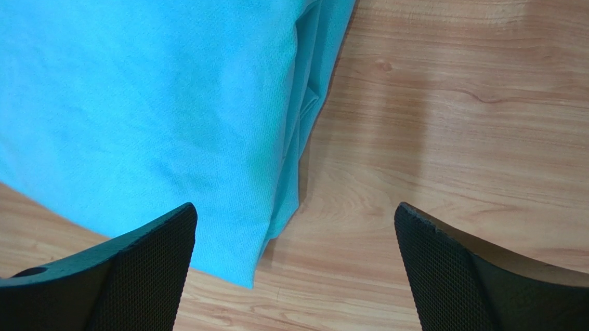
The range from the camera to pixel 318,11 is 17.6 cm.
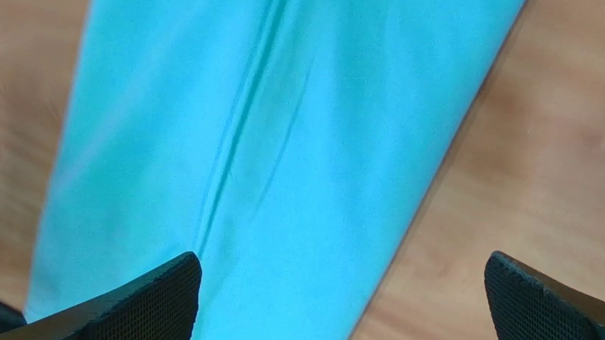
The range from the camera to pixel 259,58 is 27.1 cm.
